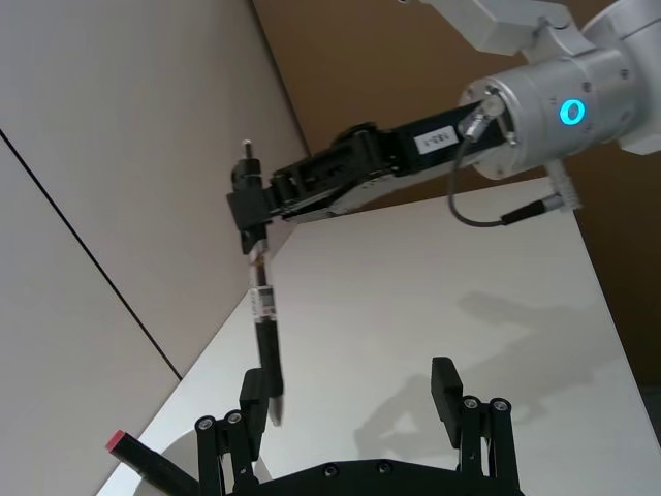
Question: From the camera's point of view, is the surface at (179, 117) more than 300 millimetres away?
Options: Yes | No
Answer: Yes

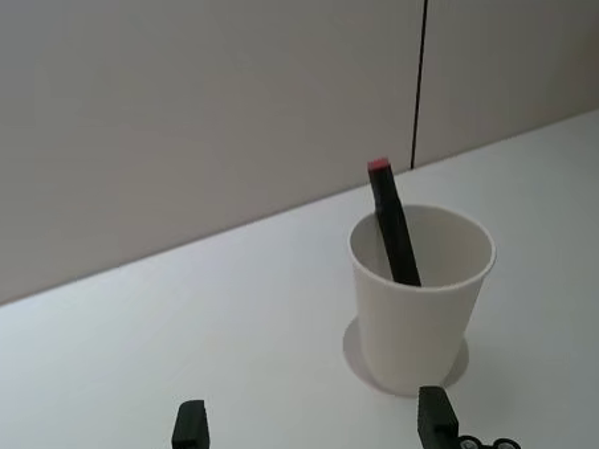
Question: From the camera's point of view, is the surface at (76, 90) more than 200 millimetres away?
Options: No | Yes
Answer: Yes

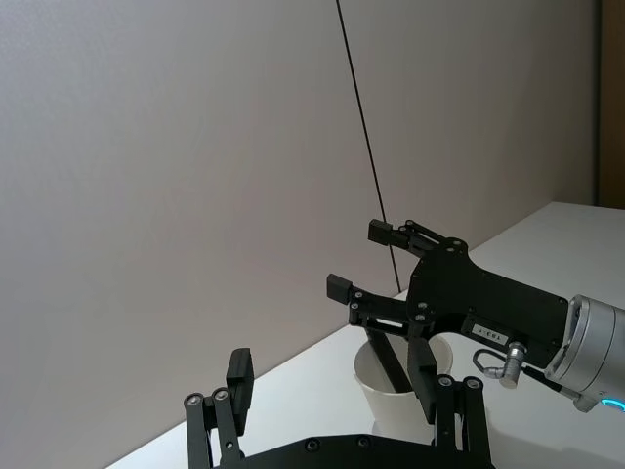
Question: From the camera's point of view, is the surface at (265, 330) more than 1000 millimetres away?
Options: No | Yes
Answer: No

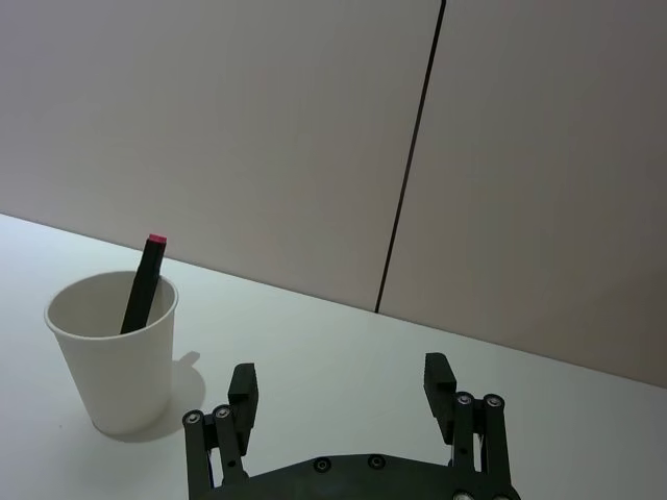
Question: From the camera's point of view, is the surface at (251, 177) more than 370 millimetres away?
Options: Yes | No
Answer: Yes

